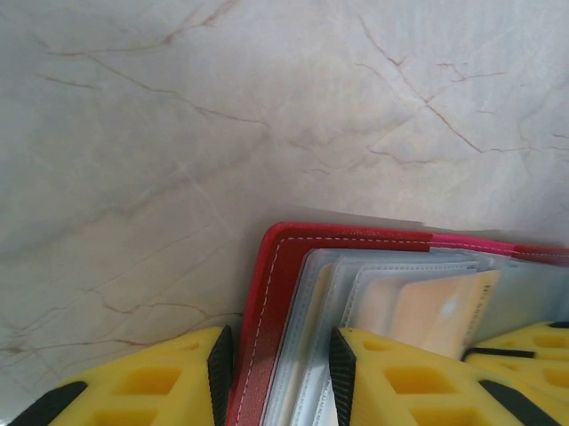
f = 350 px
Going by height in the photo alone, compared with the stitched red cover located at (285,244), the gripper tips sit lower.
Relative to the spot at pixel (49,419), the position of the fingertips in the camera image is higher.
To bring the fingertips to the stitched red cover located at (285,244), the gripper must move 0 cm right, 3 cm up and 0 cm forward.
